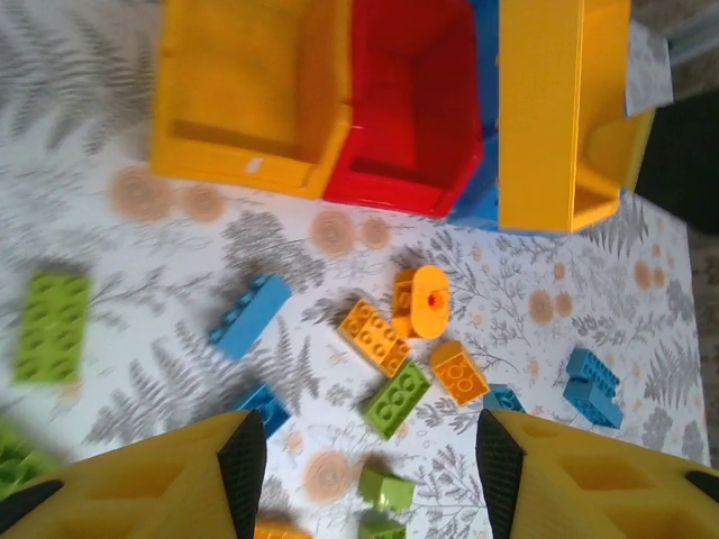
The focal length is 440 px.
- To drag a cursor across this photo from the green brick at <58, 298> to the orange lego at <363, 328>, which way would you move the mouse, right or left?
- Right
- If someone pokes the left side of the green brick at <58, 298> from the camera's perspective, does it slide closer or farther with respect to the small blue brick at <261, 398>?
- Closer
